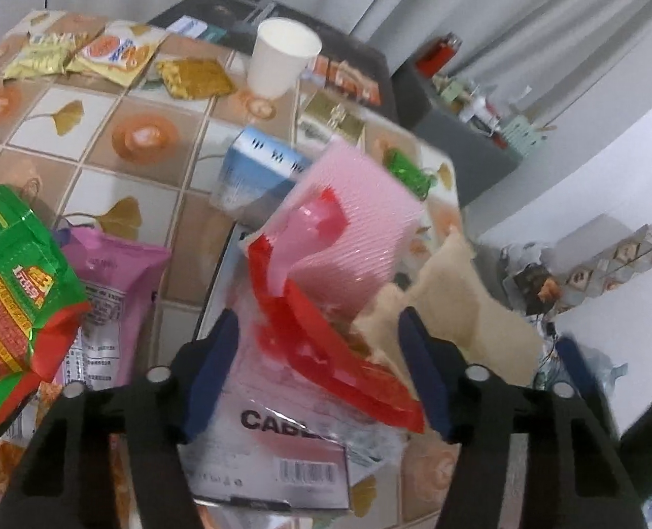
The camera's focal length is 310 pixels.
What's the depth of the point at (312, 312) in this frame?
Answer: 12.4 centimeters
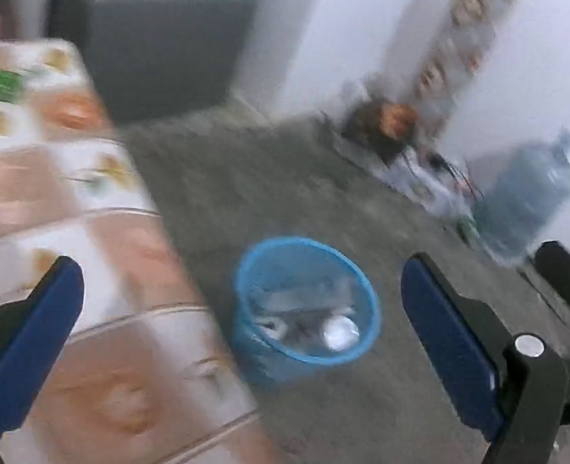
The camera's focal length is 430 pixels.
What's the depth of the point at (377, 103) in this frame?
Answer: 137.1 centimeters
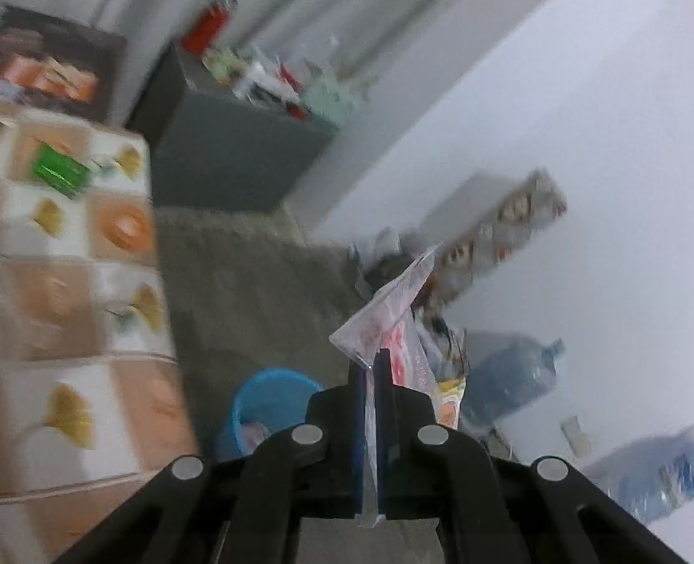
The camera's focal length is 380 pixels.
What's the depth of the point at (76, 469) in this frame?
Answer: 19.7 centimeters
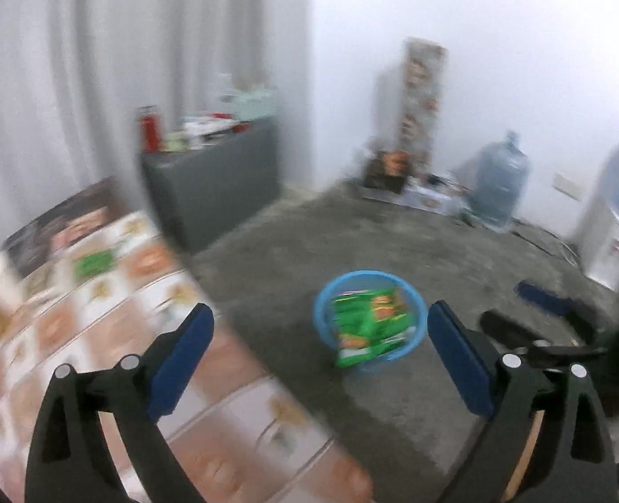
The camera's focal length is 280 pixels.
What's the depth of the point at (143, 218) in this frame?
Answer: 43.2 centimeters
